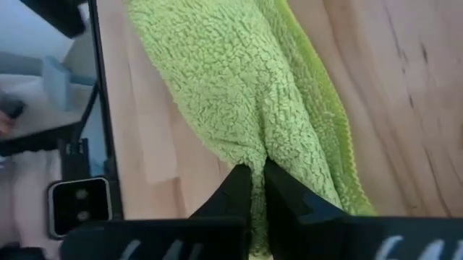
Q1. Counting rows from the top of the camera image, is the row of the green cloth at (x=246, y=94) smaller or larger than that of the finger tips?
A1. smaller

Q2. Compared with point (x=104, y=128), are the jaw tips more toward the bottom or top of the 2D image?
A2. bottom

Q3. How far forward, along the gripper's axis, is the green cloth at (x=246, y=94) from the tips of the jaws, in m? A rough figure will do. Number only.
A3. 0.01

